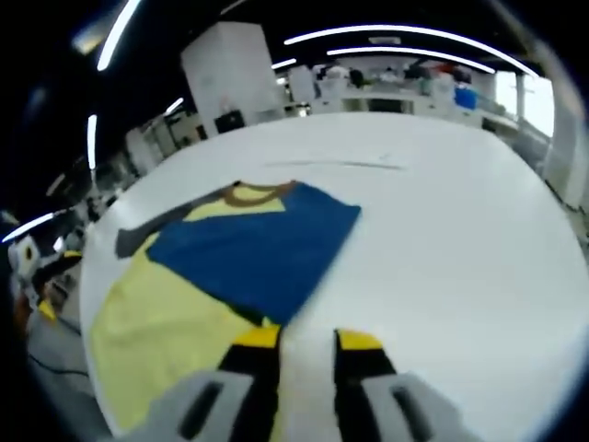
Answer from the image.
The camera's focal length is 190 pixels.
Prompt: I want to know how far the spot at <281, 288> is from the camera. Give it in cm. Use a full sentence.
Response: Relative to the camera, the spot at <281, 288> sits at a depth of 15.6 cm.

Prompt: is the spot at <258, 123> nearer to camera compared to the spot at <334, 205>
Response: No.

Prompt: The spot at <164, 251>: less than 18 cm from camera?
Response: No.

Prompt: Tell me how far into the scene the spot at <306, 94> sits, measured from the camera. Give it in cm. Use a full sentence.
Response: The photo places the spot at <306, 94> at a depth of 180.8 cm.

